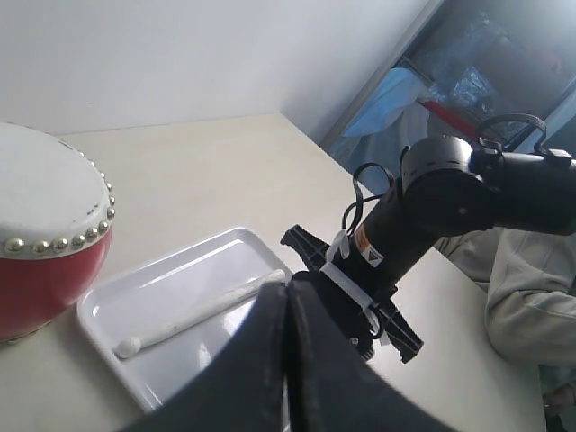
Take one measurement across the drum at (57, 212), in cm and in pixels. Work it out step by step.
True span ≈ 12.3 cm
Opposite edges: (57, 139), (57, 314)
Apparent span = 314 - 139 = 175 px
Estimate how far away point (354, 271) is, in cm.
36.5
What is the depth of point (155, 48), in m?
0.521
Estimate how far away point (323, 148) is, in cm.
149.1
